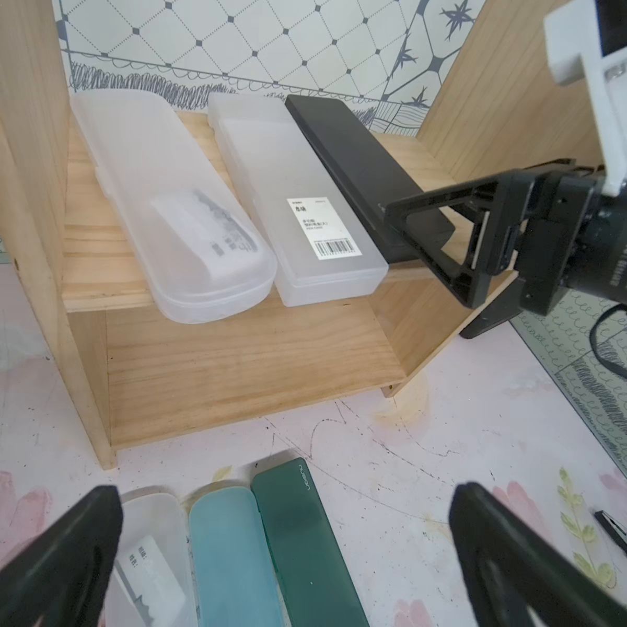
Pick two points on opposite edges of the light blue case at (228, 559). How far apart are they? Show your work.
Real size ≈ 7.8 cm
Edge pixels: (193, 563), (270, 555)
Size in the image = √((270 - 193)² + (563 - 555)²) = 77 px
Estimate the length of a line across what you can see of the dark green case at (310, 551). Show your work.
Real size ≈ 7.0 cm
Edge pixels: (274, 565), (336, 541)
Size in the image = √((336 - 274)² + (565 - 541)²) = 66 px
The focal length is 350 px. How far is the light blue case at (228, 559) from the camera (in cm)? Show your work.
Distance = focal length · real size / size in the image = 350 · 7.8 / 77 = 35.5 cm
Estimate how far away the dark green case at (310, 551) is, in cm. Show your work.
Distance = focal length · real size / size in the image = 350 · 7.0 / 66 = 37.1 cm
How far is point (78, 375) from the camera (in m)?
0.236
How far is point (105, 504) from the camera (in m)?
0.087
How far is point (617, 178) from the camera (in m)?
0.167
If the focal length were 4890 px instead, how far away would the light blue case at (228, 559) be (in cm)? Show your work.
Distance = focal length · real size / size in the image = 4890 · 7.8 / 77 = 495.4 cm
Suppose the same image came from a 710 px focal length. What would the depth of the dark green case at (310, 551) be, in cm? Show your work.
Distance = focal length · real size / size in the image = 710 · 7.0 / 66 = 75.3 cm
